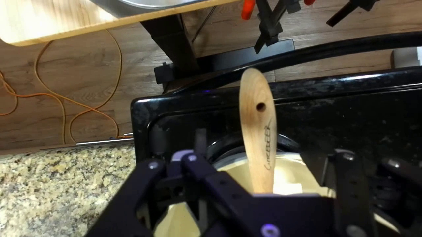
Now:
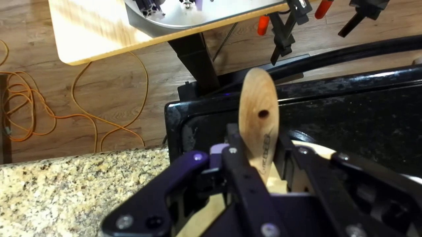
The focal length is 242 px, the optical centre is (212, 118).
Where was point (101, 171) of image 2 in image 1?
[58, 173]
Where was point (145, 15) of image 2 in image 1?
out of view
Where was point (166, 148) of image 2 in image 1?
[133, 148]
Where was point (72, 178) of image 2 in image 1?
[23, 180]
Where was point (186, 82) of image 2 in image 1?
[164, 63]
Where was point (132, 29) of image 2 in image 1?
[91, 5]
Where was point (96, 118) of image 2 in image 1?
[63, 99]
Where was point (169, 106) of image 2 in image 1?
[136, 102]
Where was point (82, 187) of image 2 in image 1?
[35, 190]
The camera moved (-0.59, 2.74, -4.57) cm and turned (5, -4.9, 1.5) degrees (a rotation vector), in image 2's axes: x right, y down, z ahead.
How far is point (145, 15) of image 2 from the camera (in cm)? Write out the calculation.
Same point in image 1: out of view, so can't triangulate
Depth by eye ≈ 38.4 cm
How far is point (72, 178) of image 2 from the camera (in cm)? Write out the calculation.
Same point in image 1: (23, 180)
Lens distortion: small
Without the rotation = (23, 180) rotated by (-5, 4.9, -1.5) degrees = (52, 203)
Shift in y = 203 - 178 = 25 px
Pixels from centre = 203 - 118 = 85 px
Depth = (focal length * move down - pixels from centre * move ahead) / shift = (242 * 2.74 - 85 * (-4.57)) / 25 = (663.08 - (-388.45)) / 25 = 1051.53 / 25 = 42.1 cm
